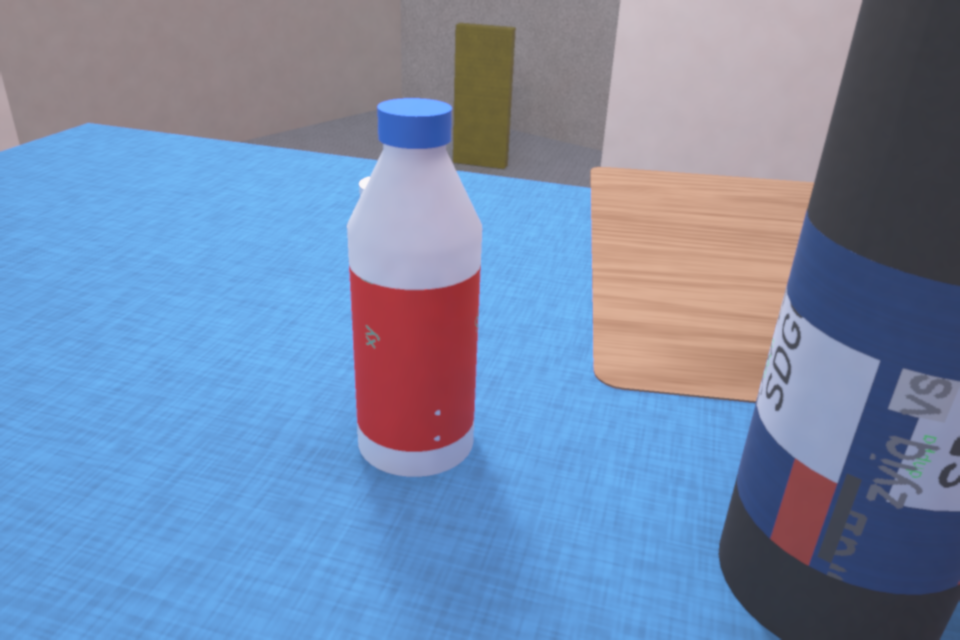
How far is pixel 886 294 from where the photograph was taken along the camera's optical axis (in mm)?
218

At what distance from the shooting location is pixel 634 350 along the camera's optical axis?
1.537 feet

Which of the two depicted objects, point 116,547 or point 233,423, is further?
point 233,423

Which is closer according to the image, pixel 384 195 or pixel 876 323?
pixel 876 323

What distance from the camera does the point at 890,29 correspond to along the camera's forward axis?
203 mm

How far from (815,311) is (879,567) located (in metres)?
0.091

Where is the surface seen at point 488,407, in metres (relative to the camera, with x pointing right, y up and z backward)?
(0.005, -0.048, -0.413)

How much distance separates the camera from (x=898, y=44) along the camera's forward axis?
20.0 centimetres

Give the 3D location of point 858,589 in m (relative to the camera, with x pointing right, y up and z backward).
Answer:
(0.132, -0.094, -0.261)

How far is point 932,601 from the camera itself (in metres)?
0.262

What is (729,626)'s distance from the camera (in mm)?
292

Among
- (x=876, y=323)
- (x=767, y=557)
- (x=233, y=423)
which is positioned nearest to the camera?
(x=876, y=323)

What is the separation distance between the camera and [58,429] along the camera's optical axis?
382 mm

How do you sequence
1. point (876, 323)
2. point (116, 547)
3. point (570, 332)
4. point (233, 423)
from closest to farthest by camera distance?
point (876, 323) < point (116, 547) < point (233, 423) < point (570, 332)

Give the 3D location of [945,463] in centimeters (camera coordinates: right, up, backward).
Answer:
(14.3, -4.4, -23.1)

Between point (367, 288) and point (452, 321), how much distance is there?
39 millimetres

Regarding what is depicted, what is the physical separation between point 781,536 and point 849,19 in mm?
1673

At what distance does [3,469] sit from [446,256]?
0.236 meters

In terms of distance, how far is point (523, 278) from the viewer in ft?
1.827

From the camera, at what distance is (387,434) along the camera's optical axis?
0.351 m

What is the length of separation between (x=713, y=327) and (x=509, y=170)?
3.381m

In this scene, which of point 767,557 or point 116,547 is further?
point 116,547

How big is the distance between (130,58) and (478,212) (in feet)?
11.090
